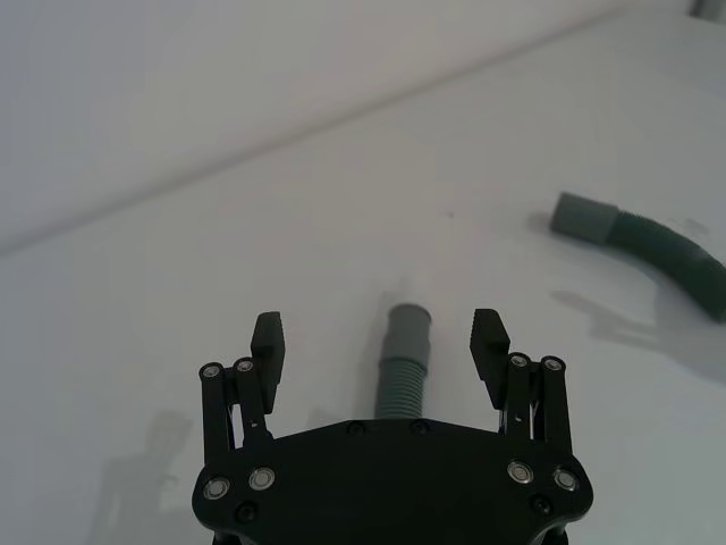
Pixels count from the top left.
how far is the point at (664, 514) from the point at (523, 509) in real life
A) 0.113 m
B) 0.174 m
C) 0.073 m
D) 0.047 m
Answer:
B
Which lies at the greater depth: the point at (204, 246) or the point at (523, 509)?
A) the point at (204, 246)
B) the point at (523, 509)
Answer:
A
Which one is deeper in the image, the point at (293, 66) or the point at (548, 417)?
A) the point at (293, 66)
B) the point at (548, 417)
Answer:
A
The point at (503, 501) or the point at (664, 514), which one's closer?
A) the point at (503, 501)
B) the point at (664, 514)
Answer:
A
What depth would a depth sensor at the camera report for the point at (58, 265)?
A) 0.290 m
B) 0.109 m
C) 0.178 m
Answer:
A
